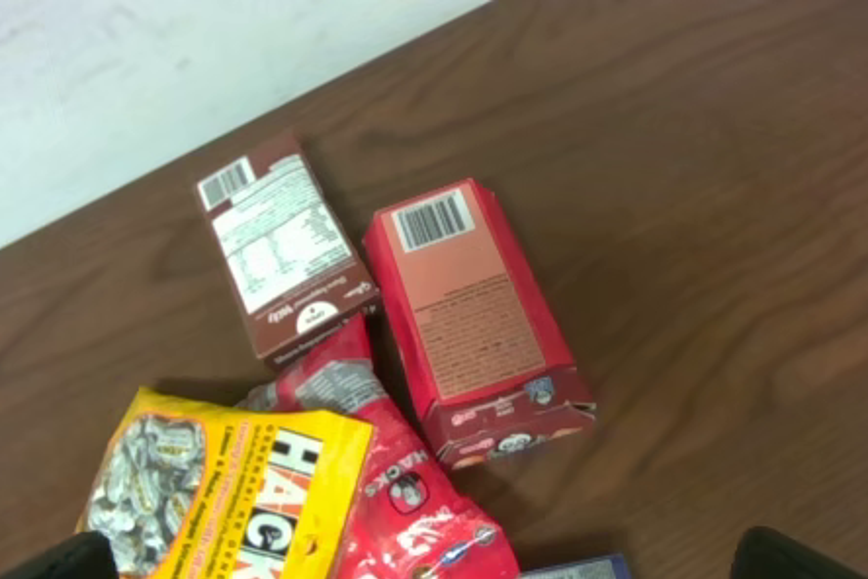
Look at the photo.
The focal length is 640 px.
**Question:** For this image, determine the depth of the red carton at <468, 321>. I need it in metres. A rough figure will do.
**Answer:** 0.31 metres

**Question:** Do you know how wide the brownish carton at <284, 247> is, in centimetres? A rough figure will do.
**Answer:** 7 centimetres

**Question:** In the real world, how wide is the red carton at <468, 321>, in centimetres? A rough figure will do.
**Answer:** 8 centimetres

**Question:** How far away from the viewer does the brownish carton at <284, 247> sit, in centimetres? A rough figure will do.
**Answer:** 37 centimetres

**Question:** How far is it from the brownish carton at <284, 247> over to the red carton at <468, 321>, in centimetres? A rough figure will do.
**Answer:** 13 centimetres

